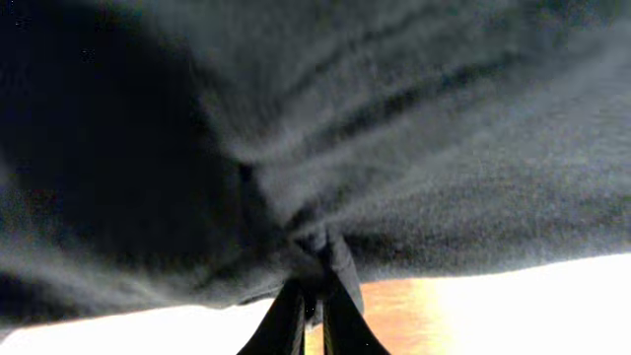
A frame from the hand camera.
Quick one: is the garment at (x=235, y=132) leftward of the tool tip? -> Yep.
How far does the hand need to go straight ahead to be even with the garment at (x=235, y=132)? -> About 17 millimetres.
